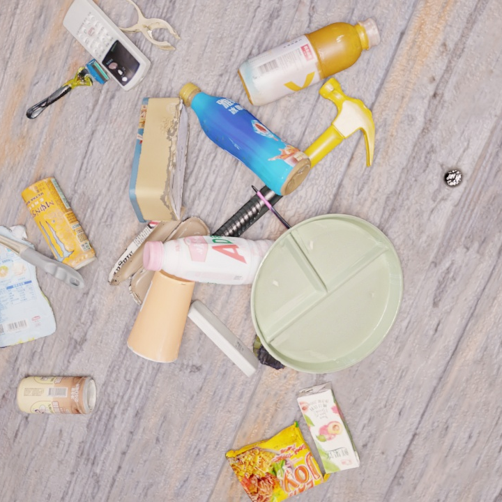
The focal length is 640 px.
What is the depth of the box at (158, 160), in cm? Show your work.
Opposite edges: (163, 97), (153, 222)
Actual size ≈ 17.4 cm
Apparent size = √((163 − 153)² + (222 − 97)²) = 125 px
Depth = focal length × actual size ÷ apparent size = 640 × 17.4 ÷ 125 = 89.1 cm
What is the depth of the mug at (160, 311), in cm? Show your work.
Opposite edges: (175, 277), (147, 360)
Actual size ≈ 12.6 cm
Apparent size = √((175 − 147)² + (360 − 277)²) = 88 px
Depth = focal length × actual size ÷ apparent size = 640 × 12.6 ÷ 88 = 91.6 cm
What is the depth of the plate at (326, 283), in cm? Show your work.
Opposite edges: (327, 214), (327, 373)
Actual size ≈ 22.4 cm
Apparent size = 373 − 214 = 159 px
Depth = focal length × actual size ÷ apparent size = 640 × 22.4 ÷ 159 = 90.2 cm
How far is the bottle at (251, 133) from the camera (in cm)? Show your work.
Opposite edges: (180, 89), (302, 182)
Actual size ≈ 21.4 cm
Apparent size = √((302 − 180)² + (182 − 89)²) = 153 px
Depth = focal length × actual size ÷ apparent size = 640 × 21.4 ÷ 153 = 89.5 cm
